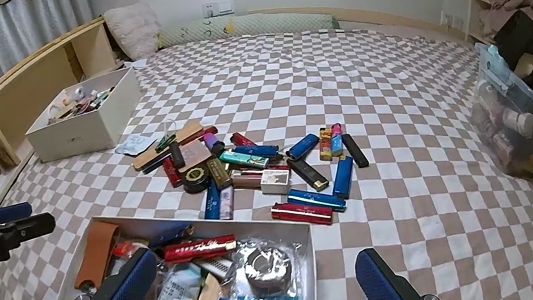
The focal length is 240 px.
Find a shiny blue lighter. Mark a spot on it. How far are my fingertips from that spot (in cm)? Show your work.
Where the fingertips would meet: at (259, 247), depth ≈ 12.9 cm
Shiny blue lighter: at (296, 196), depth ≈ 32.7 cm
Ahead = object depth − fingertip depth = 32.7 − 12.9 = 19.8 cm
Right of the fingertips ≈ 5.3 cm
Down from the fingertips ≈ -1.7 cm
Total distance = √(ahead² + right² + down²) = √(19.8² + 5.3² + (-1.7)²) = 20.6 cm
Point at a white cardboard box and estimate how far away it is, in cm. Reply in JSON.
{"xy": [96, 130], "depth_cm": 46.4}
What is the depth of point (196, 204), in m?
0.35
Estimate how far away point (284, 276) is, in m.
0.21
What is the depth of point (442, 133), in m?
0.38
